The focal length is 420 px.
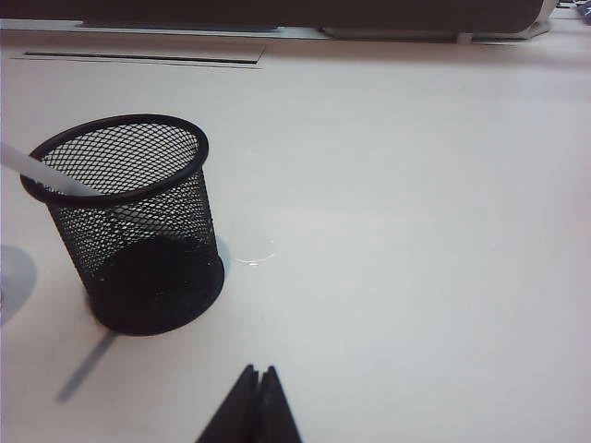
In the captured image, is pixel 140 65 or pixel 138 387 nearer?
pixel 138 387

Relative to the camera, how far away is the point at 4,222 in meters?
0.33

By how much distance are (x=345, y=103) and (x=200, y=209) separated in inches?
12.99

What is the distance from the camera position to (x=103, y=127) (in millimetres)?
245

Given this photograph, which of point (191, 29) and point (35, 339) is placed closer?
point (35, 339)

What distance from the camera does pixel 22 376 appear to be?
0.742 feet

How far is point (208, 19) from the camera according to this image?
28.59 inches

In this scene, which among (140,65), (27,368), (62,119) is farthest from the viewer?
(140,65)

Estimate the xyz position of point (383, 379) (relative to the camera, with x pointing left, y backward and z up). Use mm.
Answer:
(-44, -224, -85)

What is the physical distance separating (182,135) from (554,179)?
0.32m

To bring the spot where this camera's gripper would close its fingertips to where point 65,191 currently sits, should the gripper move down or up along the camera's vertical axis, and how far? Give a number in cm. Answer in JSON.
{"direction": "up", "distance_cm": 5.0}

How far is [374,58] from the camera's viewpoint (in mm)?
642

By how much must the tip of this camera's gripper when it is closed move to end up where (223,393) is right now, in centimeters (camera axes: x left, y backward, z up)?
(3.1, -12.2, -5.3)

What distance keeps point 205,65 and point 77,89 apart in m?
0.18

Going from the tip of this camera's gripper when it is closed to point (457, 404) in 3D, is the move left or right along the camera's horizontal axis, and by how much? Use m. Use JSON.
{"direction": "right", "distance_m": 0.088}

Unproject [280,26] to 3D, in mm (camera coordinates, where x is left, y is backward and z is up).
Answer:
(35, -720, 331)

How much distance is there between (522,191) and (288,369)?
0.26 meters

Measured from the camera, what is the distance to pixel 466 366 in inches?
9.07

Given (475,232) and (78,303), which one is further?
(475,232)

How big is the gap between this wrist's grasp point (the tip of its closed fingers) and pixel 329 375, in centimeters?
14.1

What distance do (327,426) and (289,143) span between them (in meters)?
0.29

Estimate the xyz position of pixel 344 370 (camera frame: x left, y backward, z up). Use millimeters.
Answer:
(-24, -228, -82)

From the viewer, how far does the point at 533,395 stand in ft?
0.71

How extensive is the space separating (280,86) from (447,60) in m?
0.27

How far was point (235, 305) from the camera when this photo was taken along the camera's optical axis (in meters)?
0.26

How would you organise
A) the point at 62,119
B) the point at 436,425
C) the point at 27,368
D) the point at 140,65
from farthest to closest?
the point at 140,65 → the point at 62,119 → the point at 27,368 → the point at 436,425

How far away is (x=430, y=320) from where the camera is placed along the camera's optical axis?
25.5cm
